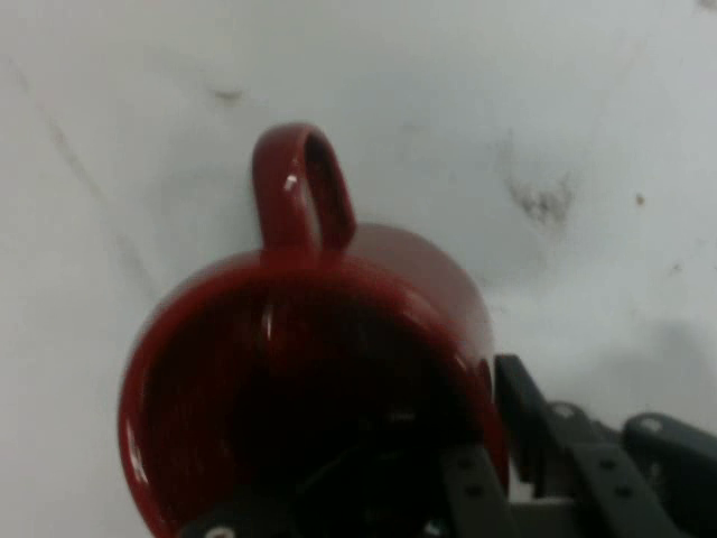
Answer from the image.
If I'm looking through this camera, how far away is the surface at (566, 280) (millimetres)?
232 millimeters.
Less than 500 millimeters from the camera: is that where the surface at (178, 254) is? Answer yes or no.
Yes.
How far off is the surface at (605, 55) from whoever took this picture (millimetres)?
214 millimeters.
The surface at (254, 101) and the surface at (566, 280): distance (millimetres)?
126 millimeters.
